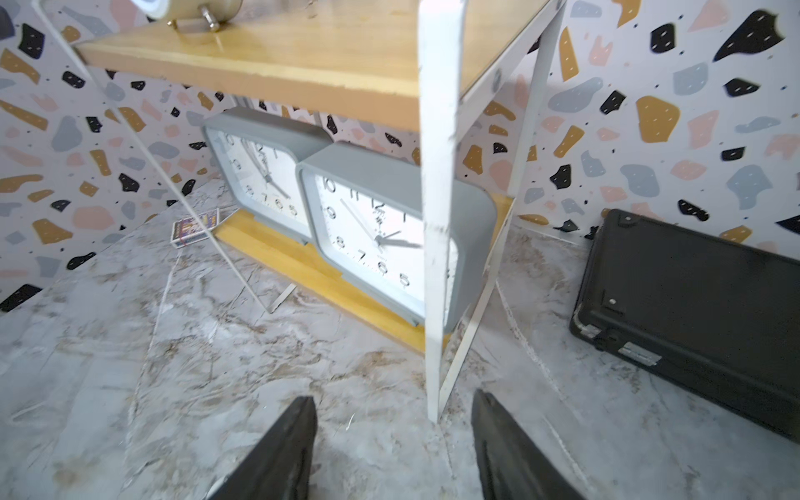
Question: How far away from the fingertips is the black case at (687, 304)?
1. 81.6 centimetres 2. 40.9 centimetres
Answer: 2

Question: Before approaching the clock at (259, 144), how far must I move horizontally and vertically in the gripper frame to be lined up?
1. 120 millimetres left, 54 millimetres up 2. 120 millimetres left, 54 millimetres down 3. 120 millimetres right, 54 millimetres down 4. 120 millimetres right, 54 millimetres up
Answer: 1

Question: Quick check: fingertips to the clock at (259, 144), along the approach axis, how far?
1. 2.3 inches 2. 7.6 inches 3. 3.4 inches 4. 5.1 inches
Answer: 2

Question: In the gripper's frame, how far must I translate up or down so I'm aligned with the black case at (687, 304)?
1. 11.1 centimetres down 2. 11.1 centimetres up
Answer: 1

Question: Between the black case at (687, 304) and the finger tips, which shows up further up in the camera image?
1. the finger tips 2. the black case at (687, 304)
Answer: 2

